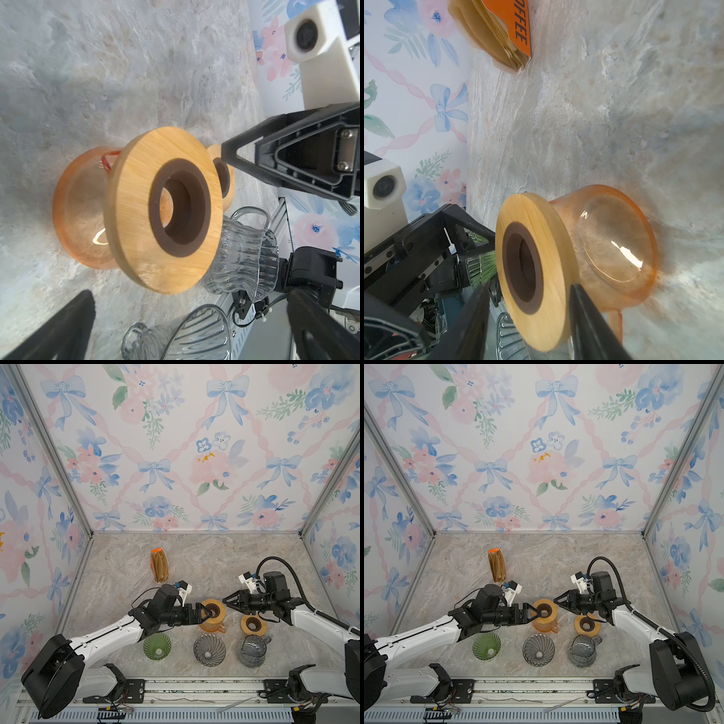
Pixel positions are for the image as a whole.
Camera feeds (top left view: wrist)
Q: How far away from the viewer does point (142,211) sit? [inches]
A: Depth: 4.3 inches.
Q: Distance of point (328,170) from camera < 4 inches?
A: Nope.
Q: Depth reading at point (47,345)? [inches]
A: I'd estimate 2.6 inches.
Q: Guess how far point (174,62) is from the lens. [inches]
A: Its depth is about 11.6 inches.
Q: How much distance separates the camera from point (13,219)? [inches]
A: Maybe 5.9 inches.
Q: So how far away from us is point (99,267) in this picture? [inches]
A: The camera is 7.5 inches from point (99,267).
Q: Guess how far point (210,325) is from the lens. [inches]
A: The depth is 7.5 inches.
